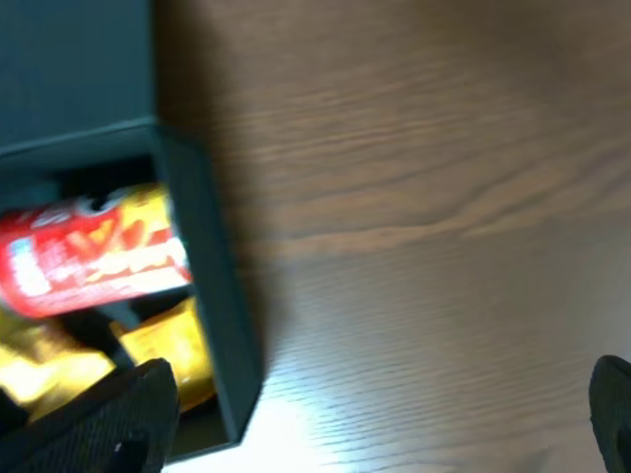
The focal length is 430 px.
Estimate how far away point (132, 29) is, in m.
0.235
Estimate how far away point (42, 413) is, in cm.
26.5
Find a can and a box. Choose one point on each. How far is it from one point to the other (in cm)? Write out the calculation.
Can: pixel (86, 251), depth ≈ 21.3 cm
Box: pixel (66, 137), depth ≈ 20.9 cm
Gap across the image ≈ 5.7 cm
Depth gap = 21.3 − 20.9 = 0.4 cm
Distance = √(gap across the image² + depth gap²) = √(5.7² + 0.4²) = 5.7 cm
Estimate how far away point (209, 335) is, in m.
0.224
